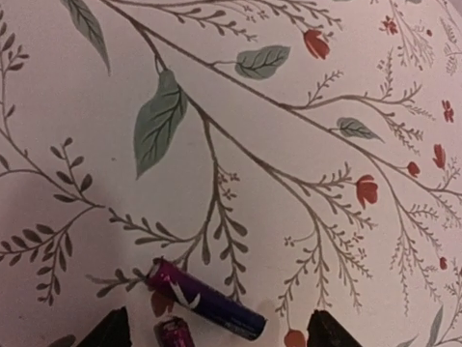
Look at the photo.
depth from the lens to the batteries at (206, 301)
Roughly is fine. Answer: The depth is 4 inches.
